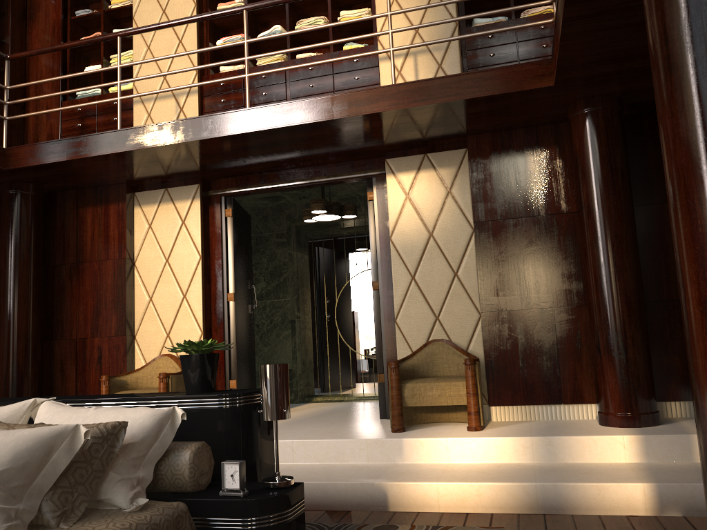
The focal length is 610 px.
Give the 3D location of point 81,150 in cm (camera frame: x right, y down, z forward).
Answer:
(-189, -80, 426)

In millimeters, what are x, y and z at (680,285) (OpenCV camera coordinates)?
(830, 52, 1555)

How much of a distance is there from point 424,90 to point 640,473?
235 cm

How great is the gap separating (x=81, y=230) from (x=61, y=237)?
193 millimetres

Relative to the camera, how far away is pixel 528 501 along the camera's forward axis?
2.81 m

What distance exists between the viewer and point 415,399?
3.74 meters

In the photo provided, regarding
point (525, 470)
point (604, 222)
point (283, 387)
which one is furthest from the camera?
point (604, 222)

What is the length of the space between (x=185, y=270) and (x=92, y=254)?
0.81 metres

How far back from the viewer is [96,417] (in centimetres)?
199

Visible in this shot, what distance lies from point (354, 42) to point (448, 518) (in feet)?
12.3

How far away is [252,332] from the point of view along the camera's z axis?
5.45 meters

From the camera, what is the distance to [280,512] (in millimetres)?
1872

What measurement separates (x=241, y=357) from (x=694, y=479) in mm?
3295

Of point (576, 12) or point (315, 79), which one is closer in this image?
point (576, 12)

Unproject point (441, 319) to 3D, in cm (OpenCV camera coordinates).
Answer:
(60, 38, 421)

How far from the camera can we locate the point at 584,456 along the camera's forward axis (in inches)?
126

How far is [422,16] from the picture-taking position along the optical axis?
4501 millimetres

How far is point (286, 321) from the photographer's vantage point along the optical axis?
6207 millimetres

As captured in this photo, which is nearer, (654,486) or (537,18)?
(654,486)

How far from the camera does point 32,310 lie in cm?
470

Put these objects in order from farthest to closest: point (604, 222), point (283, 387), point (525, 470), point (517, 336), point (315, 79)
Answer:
point (315, 79), point (517, 336), point (604, 222), point (525, 470), point (283, 387)

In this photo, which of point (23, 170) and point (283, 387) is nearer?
point (283, 387)

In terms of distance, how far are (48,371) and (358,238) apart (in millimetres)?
3144
